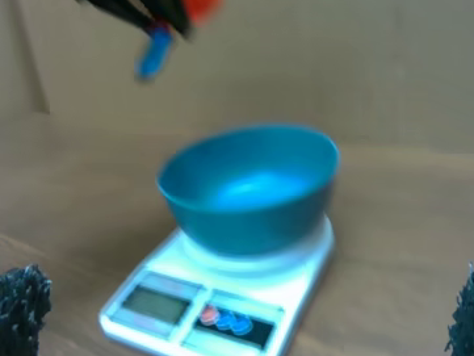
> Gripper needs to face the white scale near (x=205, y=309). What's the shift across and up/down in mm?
left 42 millimetres, down 199 millimetres
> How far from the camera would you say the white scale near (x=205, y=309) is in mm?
344 millimetres
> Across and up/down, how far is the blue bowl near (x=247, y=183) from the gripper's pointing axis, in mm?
left 12 millimetres, down 171 millimetres
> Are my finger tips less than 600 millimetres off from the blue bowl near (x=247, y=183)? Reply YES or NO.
YES
